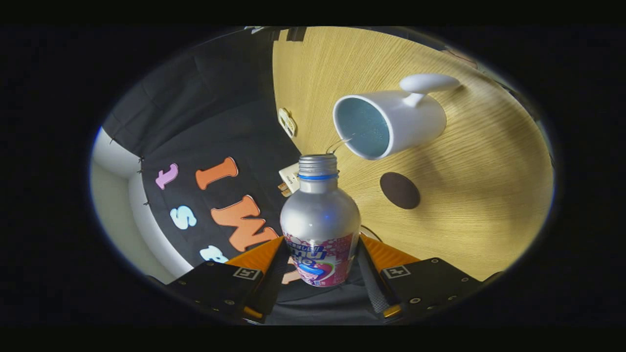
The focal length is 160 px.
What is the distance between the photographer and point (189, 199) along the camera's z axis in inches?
24.14

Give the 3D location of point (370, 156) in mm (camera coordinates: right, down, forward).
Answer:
(43, -24, 121)

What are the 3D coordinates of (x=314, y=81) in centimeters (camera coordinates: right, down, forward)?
(-0.3, -22.6, 25.6)

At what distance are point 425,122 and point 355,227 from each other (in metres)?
0.103

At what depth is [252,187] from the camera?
2.289ft

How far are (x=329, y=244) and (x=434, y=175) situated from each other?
14.6 centimetres

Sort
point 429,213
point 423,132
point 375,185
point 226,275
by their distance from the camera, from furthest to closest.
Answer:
point 375,185 → point 429,213 → point 423,132 → point 226,275

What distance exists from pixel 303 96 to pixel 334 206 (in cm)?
34.5

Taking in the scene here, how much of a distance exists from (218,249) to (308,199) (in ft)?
2.596

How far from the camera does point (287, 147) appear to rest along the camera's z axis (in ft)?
2.465

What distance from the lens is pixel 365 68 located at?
5.57 inches

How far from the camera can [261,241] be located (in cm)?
67.5

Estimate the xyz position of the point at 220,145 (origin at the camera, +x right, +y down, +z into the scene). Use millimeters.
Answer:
(-475, -209, 678)

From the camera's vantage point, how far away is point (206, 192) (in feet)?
2.100

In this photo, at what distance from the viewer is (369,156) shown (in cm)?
12.1

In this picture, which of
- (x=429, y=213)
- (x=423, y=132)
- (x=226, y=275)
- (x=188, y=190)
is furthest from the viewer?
(x=188, y=190)

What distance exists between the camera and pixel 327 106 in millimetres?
274

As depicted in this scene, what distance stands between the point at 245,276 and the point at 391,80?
233 mm

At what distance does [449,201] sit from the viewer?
0.137m

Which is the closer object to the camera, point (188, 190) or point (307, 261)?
point (307, 261)

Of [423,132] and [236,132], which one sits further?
[236,132]

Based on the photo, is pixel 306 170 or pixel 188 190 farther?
pixel 188 190

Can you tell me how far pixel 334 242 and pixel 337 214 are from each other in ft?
0.077
